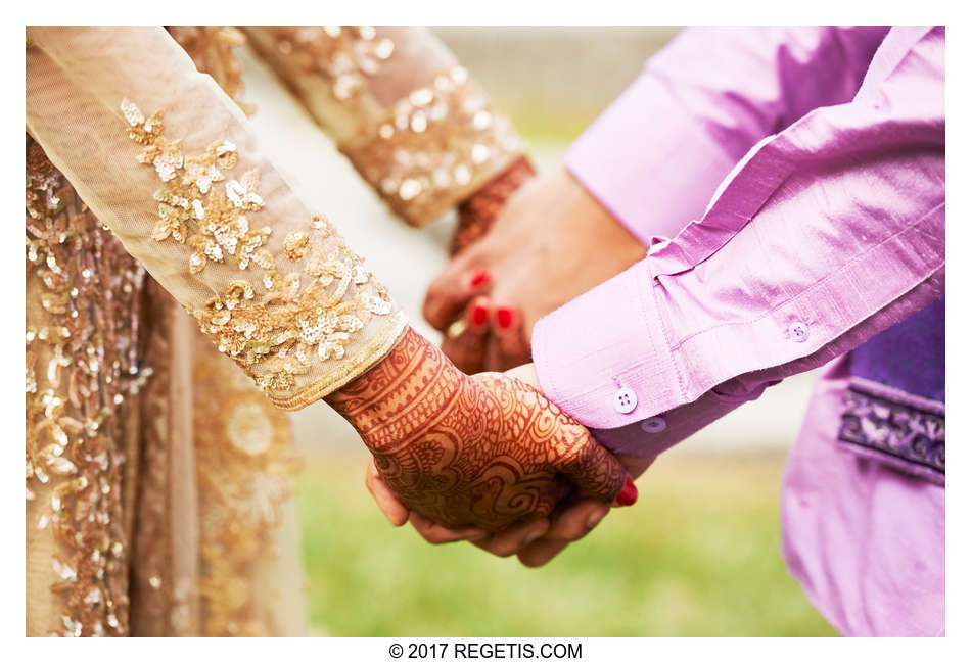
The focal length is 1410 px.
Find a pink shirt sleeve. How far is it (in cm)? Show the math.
Pixel: (769, 264)
Opposite edges: (579, 420), (943, 120)
Span in pixels = sqrt((943 - 579)^2 + (420 - 120)^2) = 472 px
Actual span: about 26.0 cm
Distance = focal length * actual span / span in pixels = 1410 * 26.0 / 472 = 77.7 cm
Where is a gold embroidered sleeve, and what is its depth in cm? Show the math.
Pixel: (207, 208)
Opposite edges: (42, 31), (358, 374)
Span in pixels = sqrt((358 - 42)^2 + (374 - 31)^2) = 466 px
Actual span: about 24.0 cm
Distance = focal length * actual span / span in pixels = 1410 * 24.0 / 466 = 72.6 cm
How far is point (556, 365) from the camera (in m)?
0.82
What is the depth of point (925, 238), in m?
0.76
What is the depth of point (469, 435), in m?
0.77
